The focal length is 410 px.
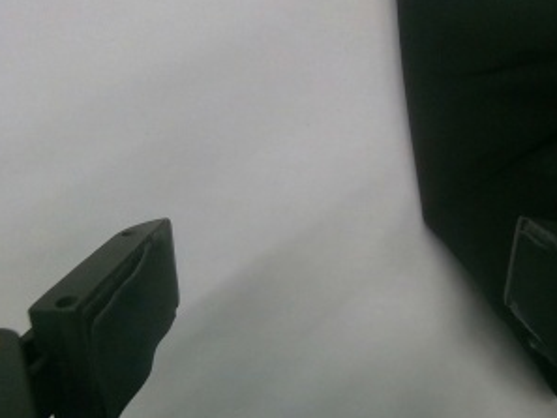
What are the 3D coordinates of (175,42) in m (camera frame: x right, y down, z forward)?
(-0.044, -0.072, 0.180)

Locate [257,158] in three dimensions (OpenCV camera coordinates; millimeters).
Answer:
(-8, -20, 160)

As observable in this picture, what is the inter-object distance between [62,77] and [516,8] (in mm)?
222

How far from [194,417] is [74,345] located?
0.072 meters

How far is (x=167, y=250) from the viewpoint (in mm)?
92

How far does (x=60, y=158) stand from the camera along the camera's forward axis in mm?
153

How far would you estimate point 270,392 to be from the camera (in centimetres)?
12.7

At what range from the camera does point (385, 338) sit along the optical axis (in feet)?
0.446

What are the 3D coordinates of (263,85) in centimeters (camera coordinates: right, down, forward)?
(-0.6, -5.3, 17.5)

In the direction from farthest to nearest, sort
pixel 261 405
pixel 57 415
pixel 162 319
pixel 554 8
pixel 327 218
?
1. pixel 554 8
2. pixel 327 218
3. pixel 261 405
4. pixel 162 319
5. pixel 57 415

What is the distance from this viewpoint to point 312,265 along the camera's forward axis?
0.474ft

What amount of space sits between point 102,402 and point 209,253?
0.078m

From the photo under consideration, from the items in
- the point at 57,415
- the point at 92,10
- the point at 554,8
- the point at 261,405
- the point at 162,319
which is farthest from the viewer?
the point at 554,8

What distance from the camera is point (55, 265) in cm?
13.7

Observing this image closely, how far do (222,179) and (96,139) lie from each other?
0.050 meters

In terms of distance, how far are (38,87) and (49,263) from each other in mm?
73

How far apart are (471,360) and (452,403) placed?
1.6cm

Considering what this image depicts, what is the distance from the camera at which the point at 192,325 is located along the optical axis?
13.3cm

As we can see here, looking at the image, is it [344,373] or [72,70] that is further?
[72,70]

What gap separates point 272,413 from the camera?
124 mm

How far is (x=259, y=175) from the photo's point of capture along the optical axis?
0.157 metres

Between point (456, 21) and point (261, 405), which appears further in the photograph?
point (456, 21)

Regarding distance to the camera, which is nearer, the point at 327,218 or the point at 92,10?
the point at 327,218
